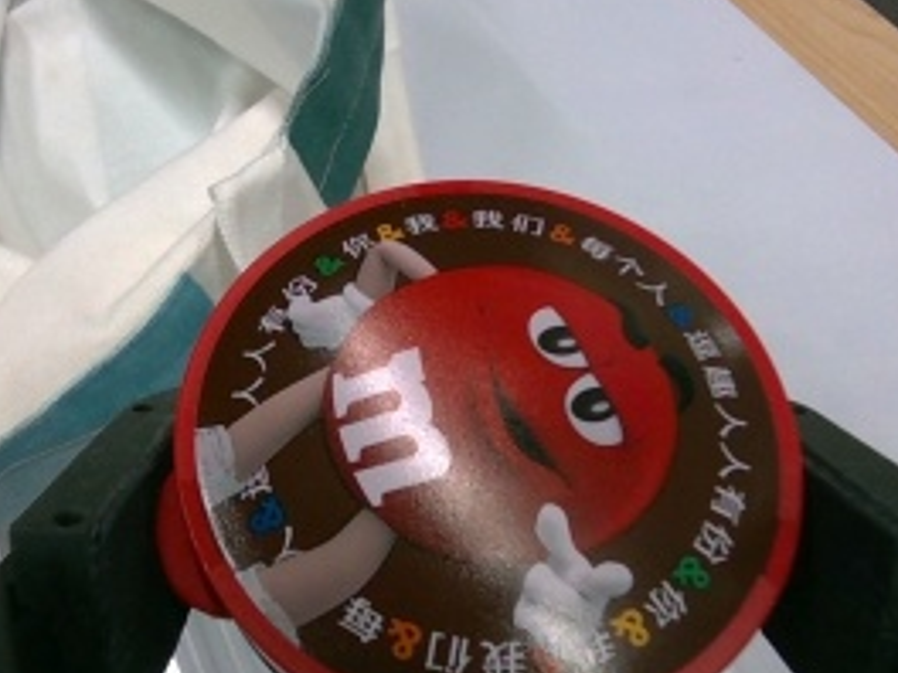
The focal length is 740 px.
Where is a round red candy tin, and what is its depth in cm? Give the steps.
Location: (491, 470)
Edges: (266, 658), (707, 280)
Span in the image = √((707 - 266)² + (658 - 280)²) = 581 px
Real span ≈ 6.4 cm
Depth = focal length × real span / span in the image = 740 × 6.4 / 581 = 8.2 cm
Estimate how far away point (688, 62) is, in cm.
34.0
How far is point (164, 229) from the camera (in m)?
0.219
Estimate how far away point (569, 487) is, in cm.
7.7
